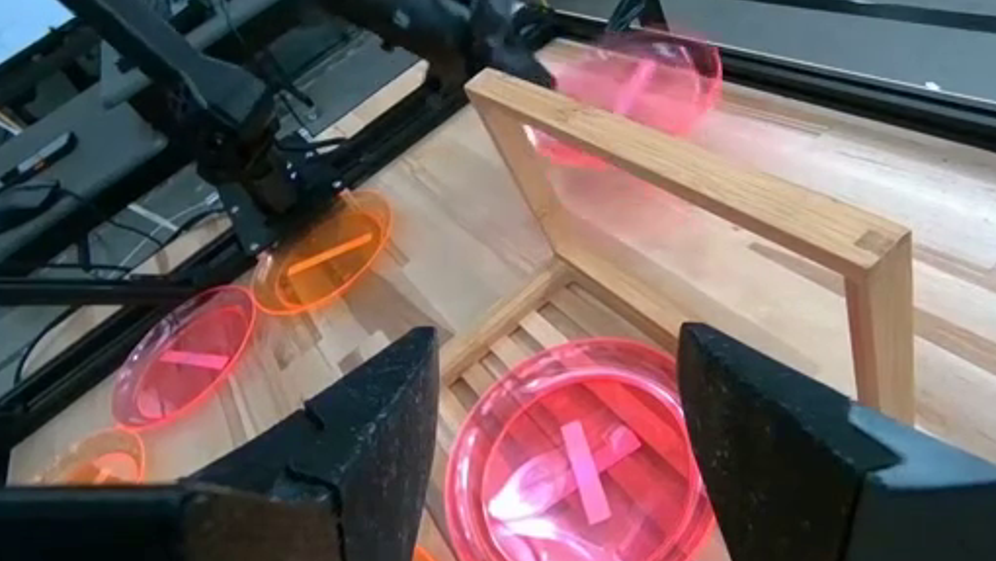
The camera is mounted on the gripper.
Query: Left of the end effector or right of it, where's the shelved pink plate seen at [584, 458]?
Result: right
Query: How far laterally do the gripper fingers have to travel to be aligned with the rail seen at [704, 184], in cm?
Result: right by 6.3 centimeters
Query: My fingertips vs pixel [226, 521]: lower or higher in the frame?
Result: higher
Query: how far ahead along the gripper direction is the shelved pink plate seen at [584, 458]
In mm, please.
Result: 199 millimeters
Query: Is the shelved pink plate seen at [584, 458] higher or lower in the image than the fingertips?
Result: lower
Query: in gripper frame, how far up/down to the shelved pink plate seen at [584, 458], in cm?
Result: down by 18.5 centimeters
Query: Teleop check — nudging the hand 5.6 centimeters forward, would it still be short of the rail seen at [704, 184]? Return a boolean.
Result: true
